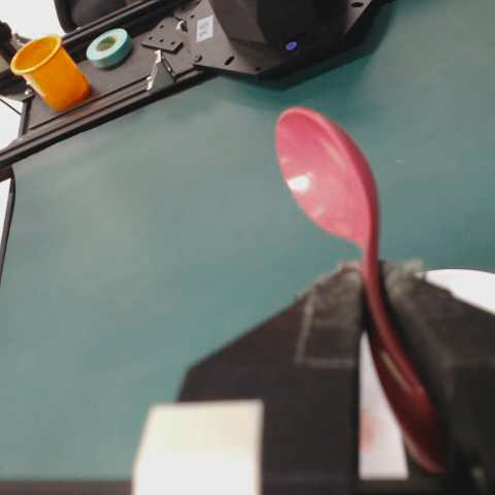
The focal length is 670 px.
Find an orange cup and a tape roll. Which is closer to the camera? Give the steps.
Orange cup: at (48, 70), depth ≈ 68.1 cm
Tape roll: at (108, 46), depth ≈ 75.6 cm
Comparison: 68.1 < 75.6
Closer to the camera: orange cup
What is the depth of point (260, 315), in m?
0.46
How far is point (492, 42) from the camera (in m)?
0.55
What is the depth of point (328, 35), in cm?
59.2
